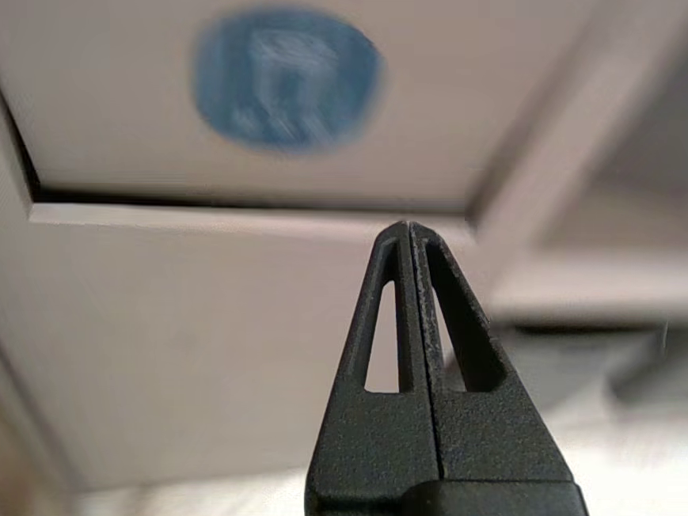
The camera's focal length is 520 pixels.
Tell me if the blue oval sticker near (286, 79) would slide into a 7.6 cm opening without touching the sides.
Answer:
No.
